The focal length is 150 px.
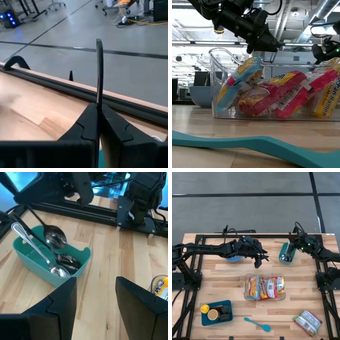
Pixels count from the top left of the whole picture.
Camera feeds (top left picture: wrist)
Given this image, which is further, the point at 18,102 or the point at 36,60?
the point at 36,60

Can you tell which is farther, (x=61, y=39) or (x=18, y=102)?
(x=61, y=39)

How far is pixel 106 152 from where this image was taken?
0.262 ft

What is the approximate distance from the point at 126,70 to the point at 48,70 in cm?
111.7

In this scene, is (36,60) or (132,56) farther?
(36,60)

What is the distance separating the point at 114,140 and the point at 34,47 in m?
3.255

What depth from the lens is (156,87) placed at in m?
1.424

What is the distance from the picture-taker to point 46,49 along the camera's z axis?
278.4cm

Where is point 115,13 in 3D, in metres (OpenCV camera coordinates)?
(0.662, -1.482, 3.171)

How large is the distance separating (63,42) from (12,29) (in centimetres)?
250.6

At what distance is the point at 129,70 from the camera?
1.711 metres

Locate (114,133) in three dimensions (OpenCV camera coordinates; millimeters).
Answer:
(13, 22, 66)

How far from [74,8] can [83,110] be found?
467.3 centimetres

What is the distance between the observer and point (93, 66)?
6.489 feet

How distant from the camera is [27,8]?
4584 mm

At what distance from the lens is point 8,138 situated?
31.7cm

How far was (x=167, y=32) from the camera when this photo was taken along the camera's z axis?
2.092m

